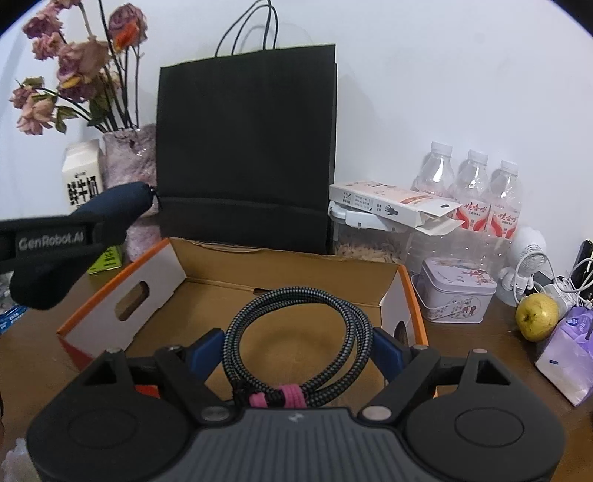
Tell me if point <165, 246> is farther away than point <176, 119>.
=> yes
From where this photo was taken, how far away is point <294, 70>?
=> approx. 9.9 inches
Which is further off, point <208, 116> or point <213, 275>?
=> point <213, 275>
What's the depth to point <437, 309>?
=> approx. 12.8 inches
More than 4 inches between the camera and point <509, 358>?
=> yes
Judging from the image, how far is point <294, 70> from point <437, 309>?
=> approx. 13.5 inches
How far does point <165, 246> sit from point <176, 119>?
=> approx. 7.1 inches
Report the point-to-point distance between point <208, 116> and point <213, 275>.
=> approx. 8.8 inches
